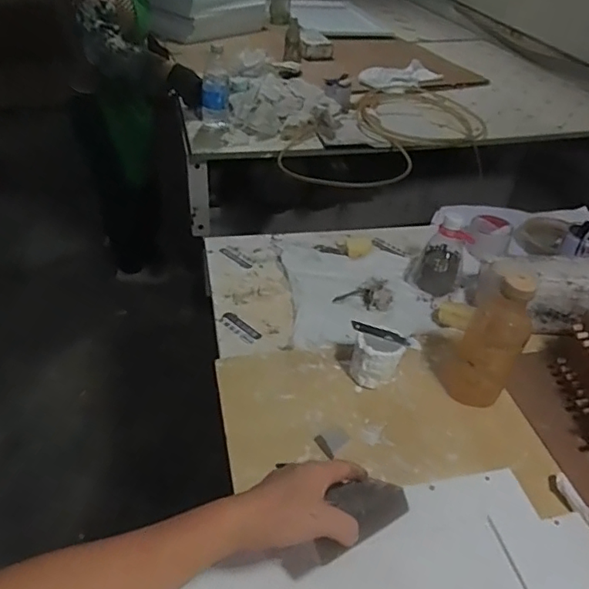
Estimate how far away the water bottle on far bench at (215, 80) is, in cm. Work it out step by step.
Edge pixels: (216, 44), (214, 127)
Actual span ~ 21.0 cm
Apparent span = sqrt((216 - 214)**2 + (127 - 44)**2) = 83 px
Focal length ~ 550 px
Depth = focal length * actual span / apparent span = 550 * 21.0 / 83 = 139.2 cm
